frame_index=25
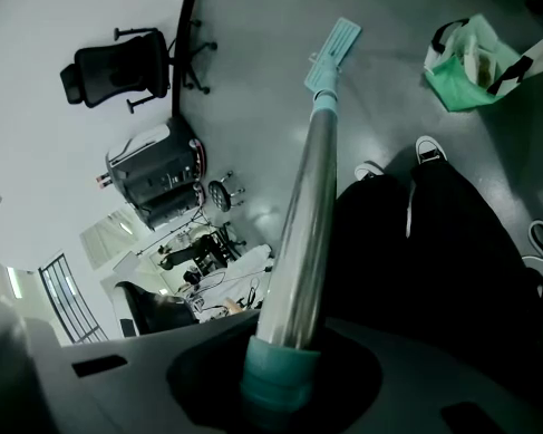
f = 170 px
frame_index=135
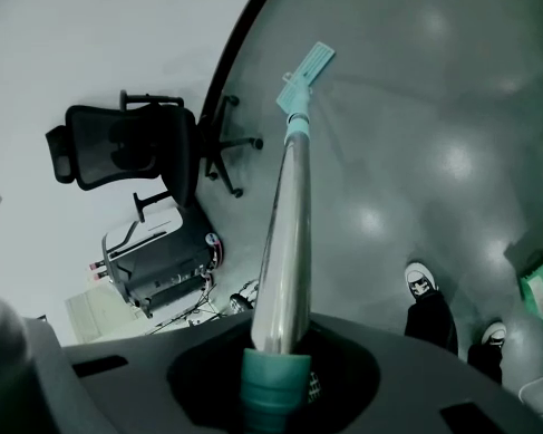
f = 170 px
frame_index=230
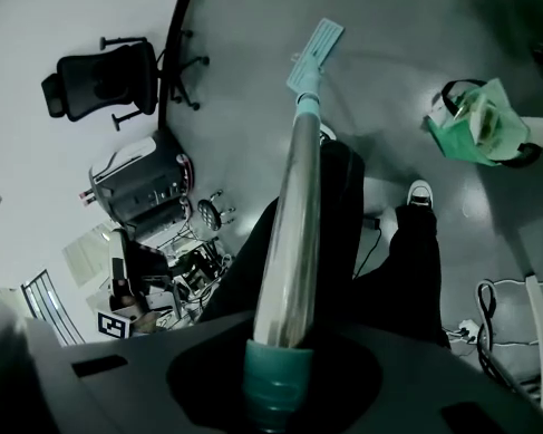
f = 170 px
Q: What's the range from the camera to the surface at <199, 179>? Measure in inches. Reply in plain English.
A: Roughly 72.0 inches.
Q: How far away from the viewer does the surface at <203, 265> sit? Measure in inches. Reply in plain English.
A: It's roughly 94.6 inches from the lens.
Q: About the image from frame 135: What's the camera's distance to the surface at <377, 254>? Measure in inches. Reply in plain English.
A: Roughly 25.3 inches.
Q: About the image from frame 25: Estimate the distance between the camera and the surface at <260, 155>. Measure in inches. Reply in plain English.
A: 48.0 inches, roughly.
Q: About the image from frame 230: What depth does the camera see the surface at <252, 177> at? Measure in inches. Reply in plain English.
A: Close to 48.0 inches.
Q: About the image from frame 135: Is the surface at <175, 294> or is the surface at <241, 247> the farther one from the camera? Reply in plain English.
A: The more distant is the surface at <175, 294>.
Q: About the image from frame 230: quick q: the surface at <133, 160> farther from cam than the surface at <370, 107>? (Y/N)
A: Y
